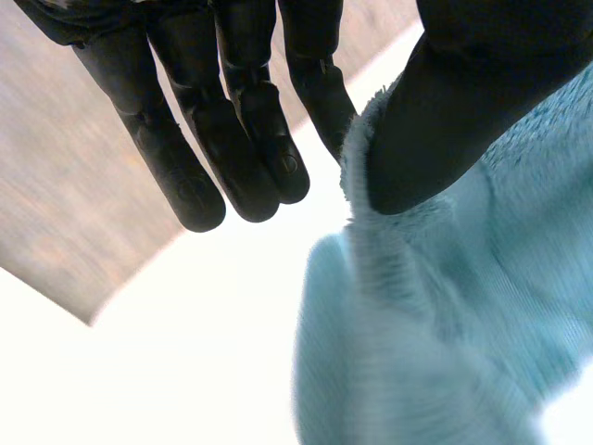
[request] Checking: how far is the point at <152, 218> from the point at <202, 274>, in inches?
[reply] 7.9 inches.
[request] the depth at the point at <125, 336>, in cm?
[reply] 50.3 centimeters.
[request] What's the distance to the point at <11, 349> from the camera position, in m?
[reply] 0.442 meters.
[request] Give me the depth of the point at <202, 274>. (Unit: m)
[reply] 0.499 meters.
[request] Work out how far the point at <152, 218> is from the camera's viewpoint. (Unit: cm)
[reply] 63.5 centimeters.
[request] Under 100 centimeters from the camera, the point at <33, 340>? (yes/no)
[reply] Yes.
